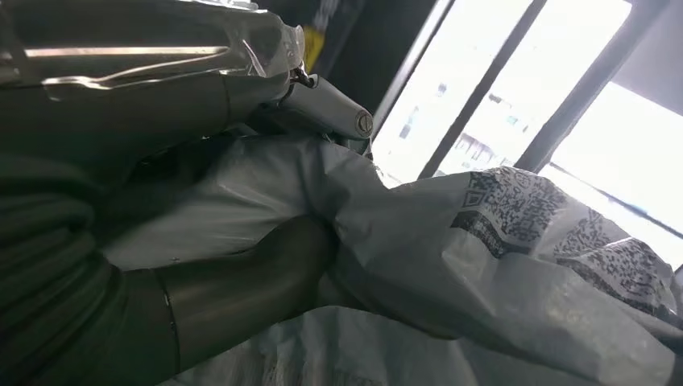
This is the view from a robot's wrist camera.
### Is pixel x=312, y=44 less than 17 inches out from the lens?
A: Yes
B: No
A

